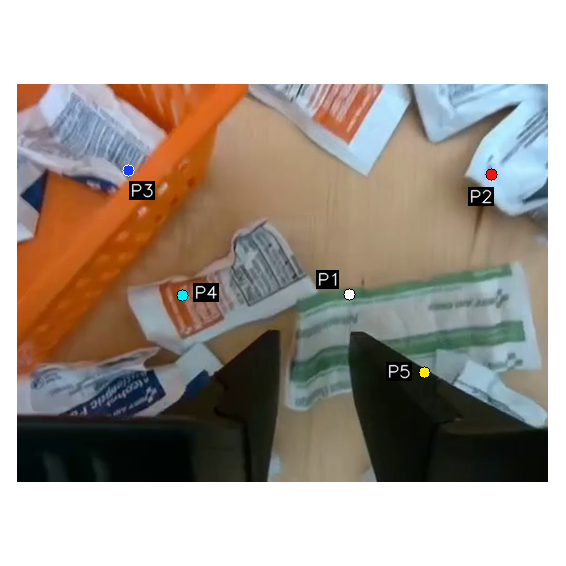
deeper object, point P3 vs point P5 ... point P3
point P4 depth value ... 4 inches
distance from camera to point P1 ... 5 inches
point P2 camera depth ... 4 inches
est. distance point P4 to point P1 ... 2 inches
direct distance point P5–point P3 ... 4 inches
